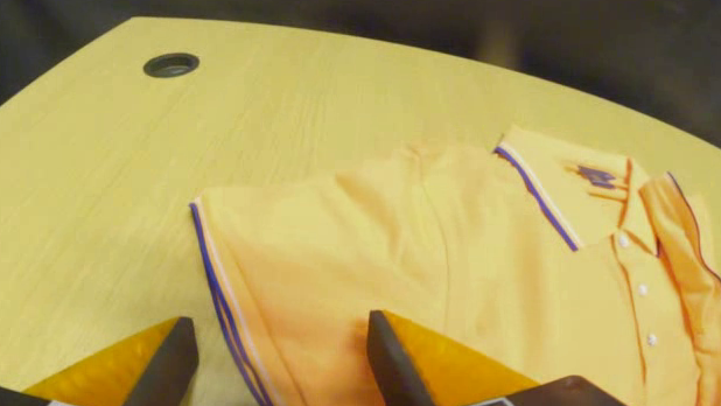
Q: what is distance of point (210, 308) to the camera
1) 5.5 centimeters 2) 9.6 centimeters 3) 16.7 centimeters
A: 3)
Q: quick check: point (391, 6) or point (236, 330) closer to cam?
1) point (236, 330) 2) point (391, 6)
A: 1)
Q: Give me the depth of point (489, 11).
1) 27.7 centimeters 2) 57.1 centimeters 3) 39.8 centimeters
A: 3)
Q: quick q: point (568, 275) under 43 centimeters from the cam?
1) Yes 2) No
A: 1)
